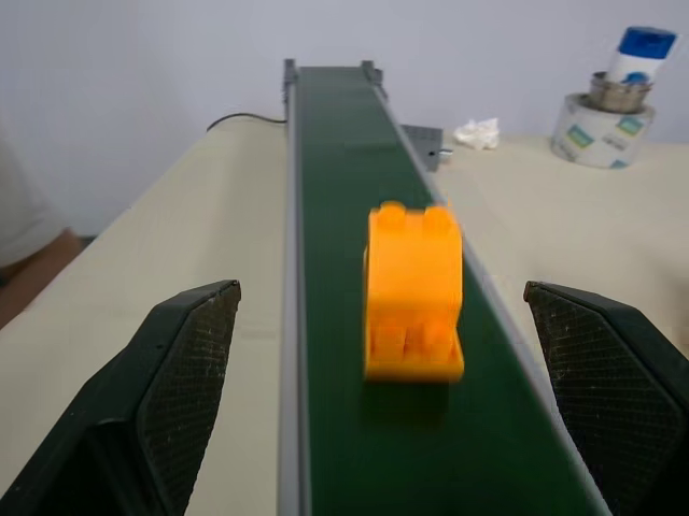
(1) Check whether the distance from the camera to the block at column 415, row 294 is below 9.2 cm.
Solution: No
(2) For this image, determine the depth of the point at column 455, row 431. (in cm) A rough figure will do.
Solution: It's about 12 cm away.
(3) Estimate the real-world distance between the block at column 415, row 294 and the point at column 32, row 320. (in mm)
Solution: About 269 mm apart.
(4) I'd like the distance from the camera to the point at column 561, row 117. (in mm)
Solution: About 485 mm from the camera.
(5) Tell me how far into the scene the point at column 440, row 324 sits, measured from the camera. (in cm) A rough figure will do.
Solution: Approximately 12 cm.
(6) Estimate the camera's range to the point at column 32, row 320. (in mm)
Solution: That's 270 mm.
